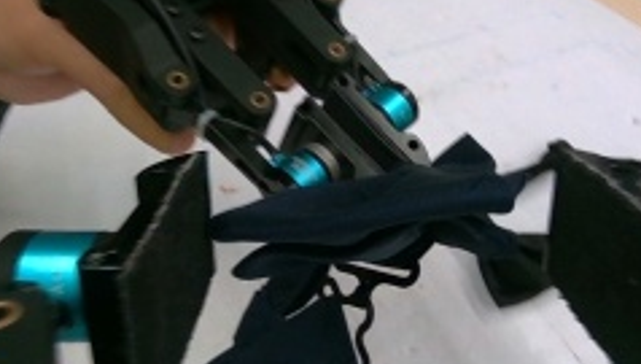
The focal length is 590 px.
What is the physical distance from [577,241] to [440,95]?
319mm

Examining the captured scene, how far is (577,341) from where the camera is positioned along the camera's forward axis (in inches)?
10.74

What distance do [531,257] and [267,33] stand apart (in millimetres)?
186

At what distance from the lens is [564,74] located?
0.429m

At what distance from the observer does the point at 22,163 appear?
383mm

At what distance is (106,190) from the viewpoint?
1.184 feet

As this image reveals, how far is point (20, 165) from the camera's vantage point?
0.381 metres

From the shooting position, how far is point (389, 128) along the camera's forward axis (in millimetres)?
169

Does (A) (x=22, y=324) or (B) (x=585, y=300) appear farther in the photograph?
(B) (x=585, y=300)

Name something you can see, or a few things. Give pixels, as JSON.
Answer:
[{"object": "dark bow tie", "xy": [356, 217]}]

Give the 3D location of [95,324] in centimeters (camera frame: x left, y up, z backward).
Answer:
(2.9, -1.8, -7.6)

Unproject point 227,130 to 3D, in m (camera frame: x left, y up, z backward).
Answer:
(0.025, 0.014, -0.159)

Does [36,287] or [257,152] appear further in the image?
[257,152]

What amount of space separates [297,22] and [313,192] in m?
0.063

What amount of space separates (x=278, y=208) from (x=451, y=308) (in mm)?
183

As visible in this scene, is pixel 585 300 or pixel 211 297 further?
pixel 211 297

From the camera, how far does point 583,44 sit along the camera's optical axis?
45.6 centimetres

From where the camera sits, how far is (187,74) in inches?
6.08
